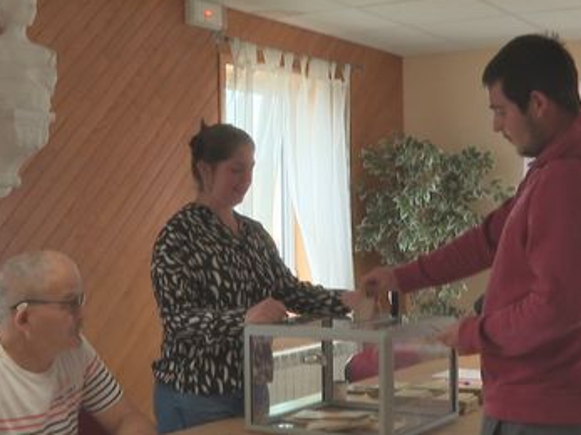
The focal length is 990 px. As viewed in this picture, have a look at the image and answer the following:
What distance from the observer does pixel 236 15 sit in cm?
533

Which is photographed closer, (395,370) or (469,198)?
(395,370)

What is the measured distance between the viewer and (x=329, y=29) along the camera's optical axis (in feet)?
19.4

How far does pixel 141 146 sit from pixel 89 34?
0.60 m

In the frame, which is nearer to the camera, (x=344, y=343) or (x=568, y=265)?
(x=568, y=265)

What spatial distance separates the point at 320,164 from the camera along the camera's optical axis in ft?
19.5

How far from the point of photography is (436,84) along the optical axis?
7.05m

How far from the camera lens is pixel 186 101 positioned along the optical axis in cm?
498

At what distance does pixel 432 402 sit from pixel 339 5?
10.5ft

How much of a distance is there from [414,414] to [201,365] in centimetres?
59

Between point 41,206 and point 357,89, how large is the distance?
291 centimetres

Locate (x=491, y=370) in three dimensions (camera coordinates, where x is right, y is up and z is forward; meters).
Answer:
(0.41, -0.31, 2.06)

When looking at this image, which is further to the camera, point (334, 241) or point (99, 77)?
point (334, 241)

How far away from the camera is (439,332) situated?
233 cm

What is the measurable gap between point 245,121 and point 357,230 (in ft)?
4.62

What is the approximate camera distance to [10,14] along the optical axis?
151 inches

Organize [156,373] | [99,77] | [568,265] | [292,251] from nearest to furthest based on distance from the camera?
1. [568,265]
2. [156,373]
3. [99,77]
4. [292,251]

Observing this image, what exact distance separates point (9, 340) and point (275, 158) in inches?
140

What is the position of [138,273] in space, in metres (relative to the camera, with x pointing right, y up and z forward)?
(-0.72, -0.27, 4.66)

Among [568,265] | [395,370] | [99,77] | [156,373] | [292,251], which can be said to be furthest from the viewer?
[292,251]

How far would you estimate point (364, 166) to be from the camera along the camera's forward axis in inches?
258

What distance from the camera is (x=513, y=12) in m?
5.60

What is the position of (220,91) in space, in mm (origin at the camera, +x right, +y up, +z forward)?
(-369, 662, 5208)
